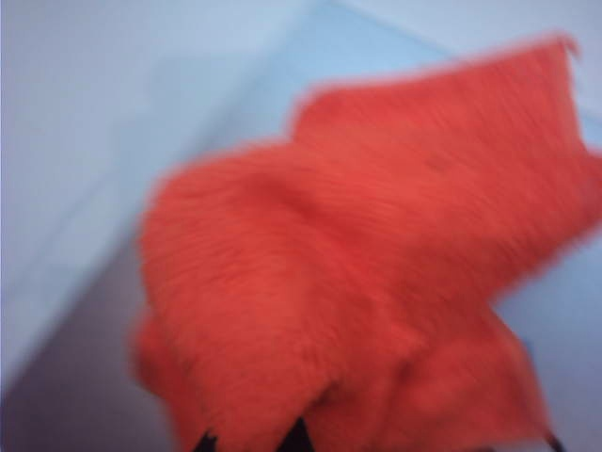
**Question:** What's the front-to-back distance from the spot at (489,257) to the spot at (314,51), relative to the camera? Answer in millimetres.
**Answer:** 43

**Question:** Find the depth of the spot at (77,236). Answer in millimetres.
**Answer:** 209

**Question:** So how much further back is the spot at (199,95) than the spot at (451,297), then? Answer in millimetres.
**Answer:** 58

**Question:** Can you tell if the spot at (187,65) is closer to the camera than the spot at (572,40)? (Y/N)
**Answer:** N.

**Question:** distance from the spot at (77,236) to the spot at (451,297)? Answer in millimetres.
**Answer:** 173

